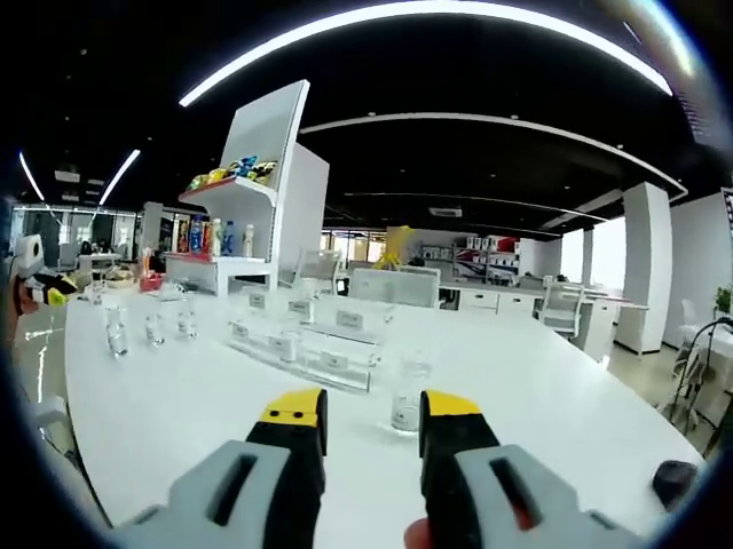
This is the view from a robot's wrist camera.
Query: The point at x=326, y=273 — depth?
[A] 9.4 inches
[B] 42.6 inches
[C] 90.8 inches
[D] 20.0 inches
Result: [C] 90.8 inches
Query: Find the distance between the point at x=394, y=289 and the camera.
[A] 49.0 inches
[B] 86.1 inches
[C] 151.4 inches
[D] 27.8 inches
Result: [A] 49.0 inches
Query: How much deeper does the point at x=561, y=260 sit in the image than the point at x=378, y=482?
[A] 260.8 inches
[B] 182.5 inches
Result: [B] 182.5 inches
Query: Between the point at x=498, y=357 and the point at x=251, y=349, what's closest to the camera?
[A] the point at x=251, y=349
[B] the point at x=498, y=357
Result: [A] the point at x=251, y=349
Query: Give me the range from the camera to the point at x=234, y=340.
[A] 33.9 inches
[B] 17.2 inches
[C] 66.6 inches
[D] 8.8 inches
Result: [B] 17.2 inches
Query: Calculate the distance from the point at x=251, y=349 to the point at x=234, y=340.
[A] 3.4 inches
[B] 2.2 inches
Result: [B] 2.2 inches
